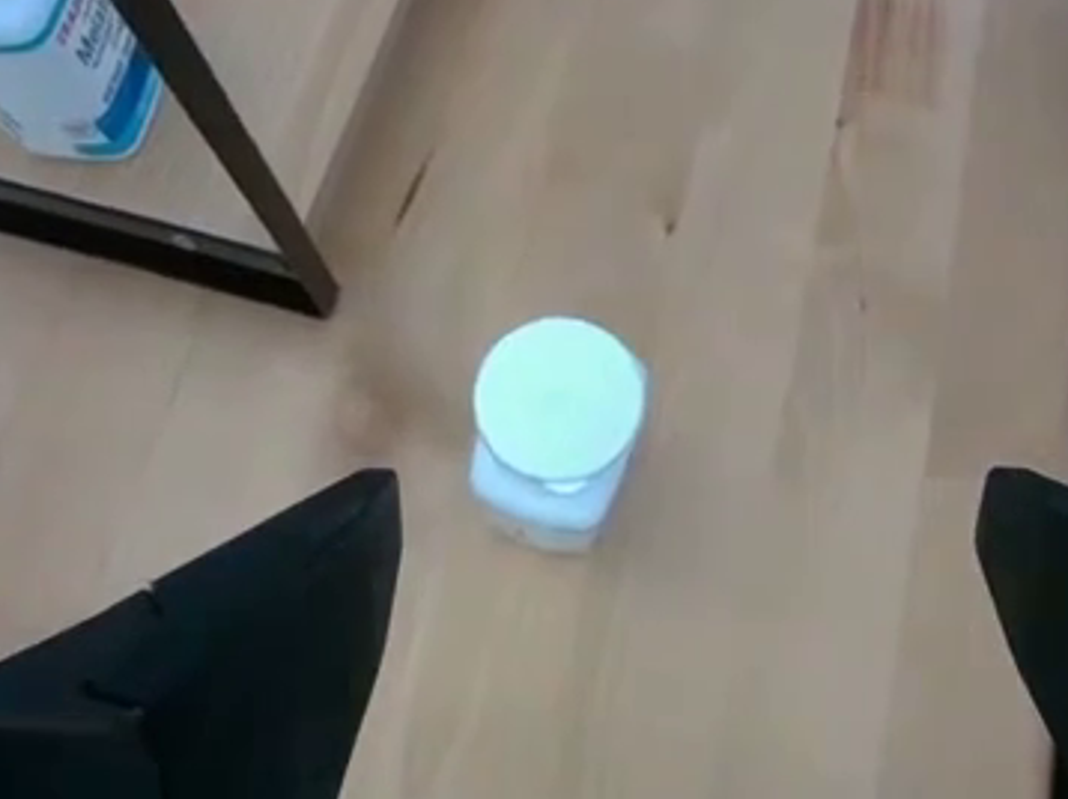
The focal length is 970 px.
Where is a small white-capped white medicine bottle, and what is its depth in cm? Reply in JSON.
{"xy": [565, 380], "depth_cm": 22.5}
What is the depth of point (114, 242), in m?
0.313
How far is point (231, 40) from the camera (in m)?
0.293
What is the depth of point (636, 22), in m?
0.358
